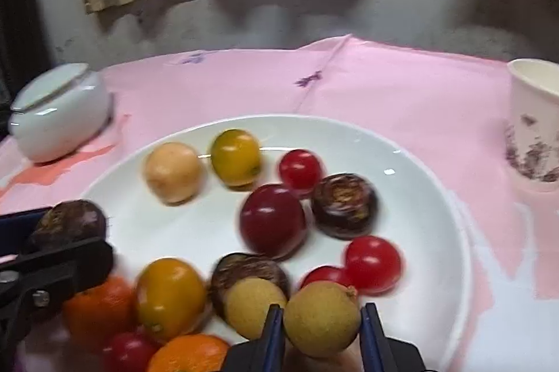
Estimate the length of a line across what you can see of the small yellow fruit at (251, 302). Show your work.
True size ≈ 2.5 cm
Endpoints: (232, 327), (270, 281)
Size in pixels = √((270 − 232)² + (327 − 281)²) = 60 px
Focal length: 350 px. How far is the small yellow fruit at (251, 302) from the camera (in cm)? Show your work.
Depth = focal length × true size / size in pixels = 350 × 2.5 / 60 = 14.6 cm
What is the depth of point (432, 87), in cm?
33.0
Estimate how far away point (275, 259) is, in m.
0.200
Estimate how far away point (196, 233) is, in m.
0.219
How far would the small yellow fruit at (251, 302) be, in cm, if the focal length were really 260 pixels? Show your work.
Depth = focal length × true size / size in pixels = 260 × 2.5 / 60 = 10.8 cm
